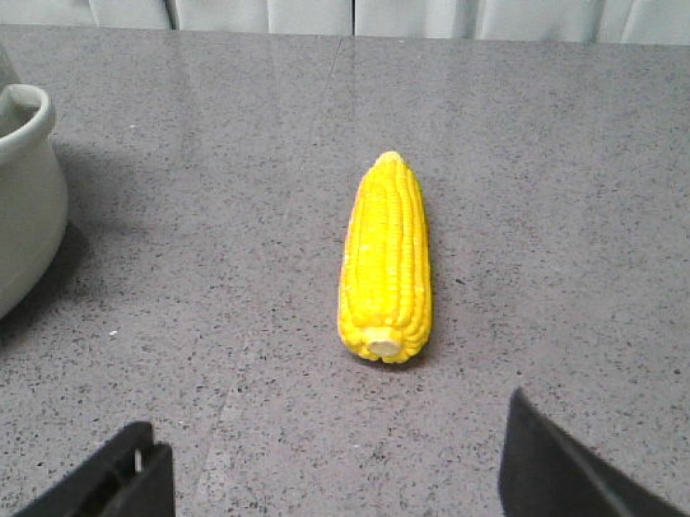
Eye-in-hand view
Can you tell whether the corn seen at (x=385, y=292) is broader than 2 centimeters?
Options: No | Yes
Yes
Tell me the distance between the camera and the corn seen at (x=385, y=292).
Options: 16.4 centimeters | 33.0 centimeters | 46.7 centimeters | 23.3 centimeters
33.0 centimeters
